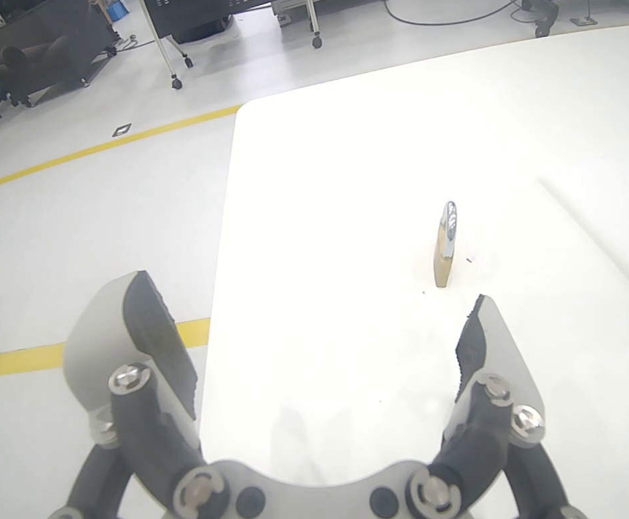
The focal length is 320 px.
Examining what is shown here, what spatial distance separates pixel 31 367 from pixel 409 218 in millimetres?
1537

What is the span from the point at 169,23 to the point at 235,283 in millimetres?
2615

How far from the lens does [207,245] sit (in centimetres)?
132.0

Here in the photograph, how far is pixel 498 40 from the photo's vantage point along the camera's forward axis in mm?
1826

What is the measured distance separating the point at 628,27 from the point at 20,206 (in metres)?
2.716

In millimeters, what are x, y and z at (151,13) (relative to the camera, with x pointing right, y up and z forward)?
(-1068, 1603, 2124)

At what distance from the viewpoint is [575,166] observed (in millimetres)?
294

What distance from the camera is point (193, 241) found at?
1361mm

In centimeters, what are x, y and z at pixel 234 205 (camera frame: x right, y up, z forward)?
(-9.1, 6.1, 36.9)

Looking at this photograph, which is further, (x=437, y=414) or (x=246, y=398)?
(x=246, y=398)

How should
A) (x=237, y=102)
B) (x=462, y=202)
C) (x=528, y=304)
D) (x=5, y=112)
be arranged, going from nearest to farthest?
(x=528, y=304) → (x=462, y=202) → (x=237, y=102) → (x=5, y=112)

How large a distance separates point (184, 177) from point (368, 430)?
1.707 meters

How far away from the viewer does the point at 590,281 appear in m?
0.227

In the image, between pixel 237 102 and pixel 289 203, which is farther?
pixel 237 102

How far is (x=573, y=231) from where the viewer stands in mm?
255

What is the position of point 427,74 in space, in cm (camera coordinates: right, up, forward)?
(15.3, 25.1, 44.2)

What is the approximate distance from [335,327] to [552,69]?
0.431 m

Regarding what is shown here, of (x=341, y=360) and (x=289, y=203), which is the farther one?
(x=289, y=203)

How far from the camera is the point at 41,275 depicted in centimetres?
148.6

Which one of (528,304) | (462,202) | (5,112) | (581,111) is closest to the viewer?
(528,304)

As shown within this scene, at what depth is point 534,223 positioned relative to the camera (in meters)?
0.268

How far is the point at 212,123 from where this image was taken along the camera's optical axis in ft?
6.395

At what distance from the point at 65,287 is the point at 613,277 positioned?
1762mm
